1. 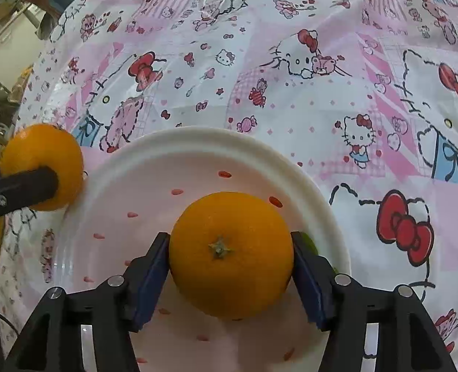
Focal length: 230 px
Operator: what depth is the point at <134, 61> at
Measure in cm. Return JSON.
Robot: {"value_cm": 21.6}
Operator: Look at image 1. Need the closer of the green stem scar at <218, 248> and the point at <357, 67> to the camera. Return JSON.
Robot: {"value": "green stem scar at <218, 248>"}
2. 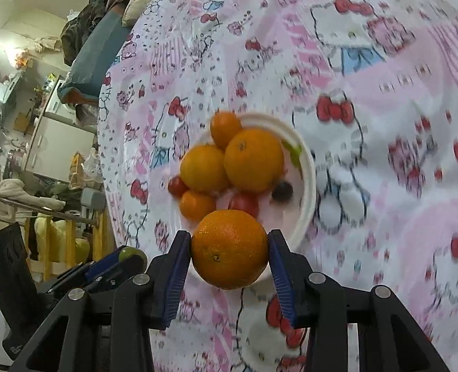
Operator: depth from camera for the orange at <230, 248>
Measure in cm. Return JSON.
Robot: {"value_cm": 10.7}
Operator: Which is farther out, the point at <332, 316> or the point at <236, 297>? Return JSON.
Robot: {"value": "point at <236, 297>"}
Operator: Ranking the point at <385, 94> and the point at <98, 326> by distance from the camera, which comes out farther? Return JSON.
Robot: {"value": "point at <385, 94>"}
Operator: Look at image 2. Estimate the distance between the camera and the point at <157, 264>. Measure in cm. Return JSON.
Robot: {"value_cm": 9.0}
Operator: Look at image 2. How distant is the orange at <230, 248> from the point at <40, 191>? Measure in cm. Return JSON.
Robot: {"value_cm": 255.1}
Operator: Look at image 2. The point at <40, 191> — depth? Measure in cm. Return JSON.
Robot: {"value_cm": 174.4}
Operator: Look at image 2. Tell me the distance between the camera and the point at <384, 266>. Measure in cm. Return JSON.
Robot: {"value_cm": 14.0}
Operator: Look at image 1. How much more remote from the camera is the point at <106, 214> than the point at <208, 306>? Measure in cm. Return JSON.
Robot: {"value_cm": 6.4}
